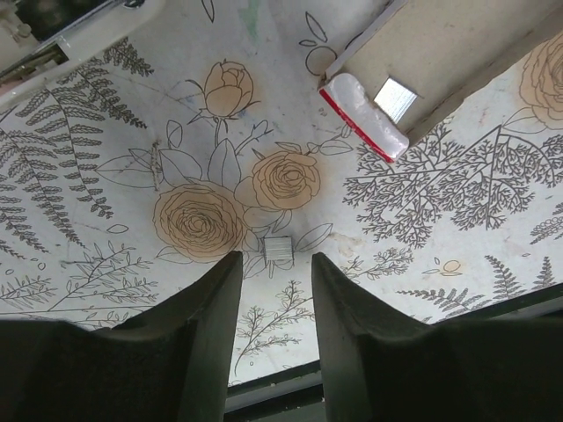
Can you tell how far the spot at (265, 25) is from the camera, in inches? 4.0 inches
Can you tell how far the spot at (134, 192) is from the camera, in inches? 5.3 inches
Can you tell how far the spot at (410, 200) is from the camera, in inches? 5.5 inches
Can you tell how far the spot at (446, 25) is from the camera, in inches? 4.0 inches
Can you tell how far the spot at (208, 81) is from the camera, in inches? 4.4 inches
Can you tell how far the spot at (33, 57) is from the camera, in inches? 3.6 inches
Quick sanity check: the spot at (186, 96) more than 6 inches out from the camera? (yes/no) no
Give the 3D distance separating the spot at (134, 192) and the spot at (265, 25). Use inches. 3.1 inches
